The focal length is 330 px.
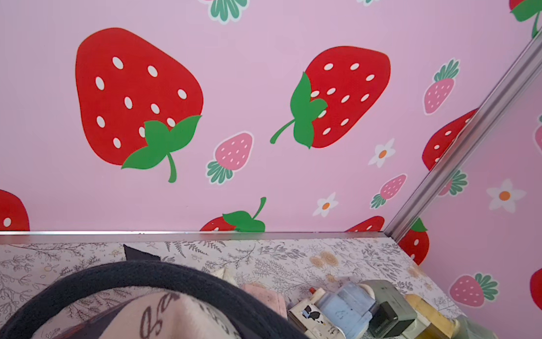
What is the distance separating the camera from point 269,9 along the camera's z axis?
1.465 feet

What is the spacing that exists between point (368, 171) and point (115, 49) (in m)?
0.529

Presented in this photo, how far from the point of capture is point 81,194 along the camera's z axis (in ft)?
1.421

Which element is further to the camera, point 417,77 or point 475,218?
point 475,218

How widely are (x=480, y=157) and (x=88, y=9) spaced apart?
2.556 ft

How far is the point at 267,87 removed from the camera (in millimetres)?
500

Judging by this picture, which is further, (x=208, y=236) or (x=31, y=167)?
(x=208, y=236)

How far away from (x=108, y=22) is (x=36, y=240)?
0.292m

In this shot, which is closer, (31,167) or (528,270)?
(31,167)

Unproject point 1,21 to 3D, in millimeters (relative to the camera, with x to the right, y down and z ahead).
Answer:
(-274, -141, 307)

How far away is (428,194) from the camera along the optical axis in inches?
32.82

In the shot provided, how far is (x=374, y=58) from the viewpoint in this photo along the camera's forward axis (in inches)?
22.50

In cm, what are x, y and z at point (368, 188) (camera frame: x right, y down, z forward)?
(19.9, 4.3, 75.4)

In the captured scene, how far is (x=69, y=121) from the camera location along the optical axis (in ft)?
1.250

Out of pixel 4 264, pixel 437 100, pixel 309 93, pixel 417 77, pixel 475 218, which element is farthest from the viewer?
pixel 475 218

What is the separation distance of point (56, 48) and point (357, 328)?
0.493 metres

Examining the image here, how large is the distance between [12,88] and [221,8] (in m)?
0.258

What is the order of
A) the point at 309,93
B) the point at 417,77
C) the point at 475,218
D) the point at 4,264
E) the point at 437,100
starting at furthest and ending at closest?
the point at 475,218 → the point at 437,100 → the point at 417,77 → the point at 309,93 → the point at 4,264

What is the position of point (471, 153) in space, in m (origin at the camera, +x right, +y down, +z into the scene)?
(0.413, -0.023, 0.804)

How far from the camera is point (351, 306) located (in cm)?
48.1

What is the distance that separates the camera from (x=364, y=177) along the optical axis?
28.53 inches

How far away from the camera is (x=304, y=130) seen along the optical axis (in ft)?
1.896

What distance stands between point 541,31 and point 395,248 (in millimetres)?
449
